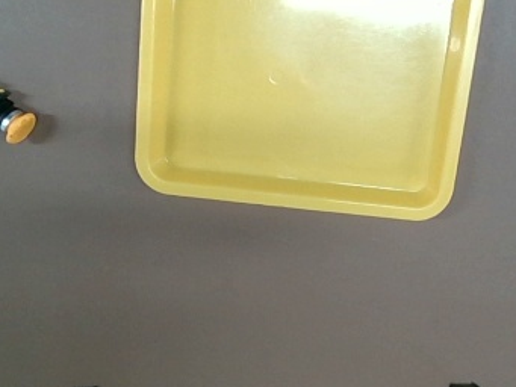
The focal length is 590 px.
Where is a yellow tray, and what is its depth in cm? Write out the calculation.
Position in the image: (306, 67)
Edges: (140, 57), (468, 92)
Size in pixels = sqrt((468 - 140)^2 + (92 - 57)^2) = 330 px
Real size: about 33.0 cm
Depth = focal length * real size / size in pixels = 590 * 33.0 / 330 = 59.0 cm
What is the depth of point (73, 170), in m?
0.641
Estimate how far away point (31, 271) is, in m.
0.667
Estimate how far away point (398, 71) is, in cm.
61.1
